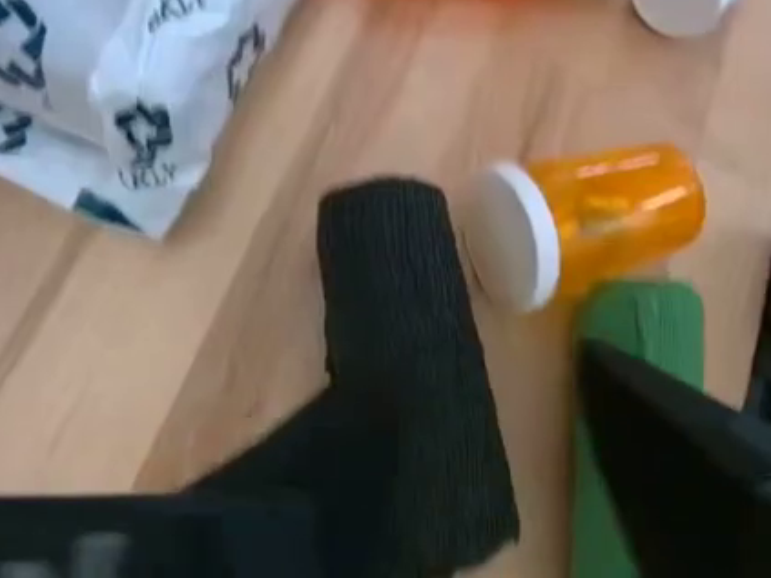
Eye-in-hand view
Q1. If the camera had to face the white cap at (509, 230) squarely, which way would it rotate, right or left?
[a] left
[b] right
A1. [b]

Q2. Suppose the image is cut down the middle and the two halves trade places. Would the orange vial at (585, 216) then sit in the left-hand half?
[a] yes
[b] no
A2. [a]

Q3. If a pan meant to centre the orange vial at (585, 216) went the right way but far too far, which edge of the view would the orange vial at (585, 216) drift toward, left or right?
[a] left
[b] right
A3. [a]

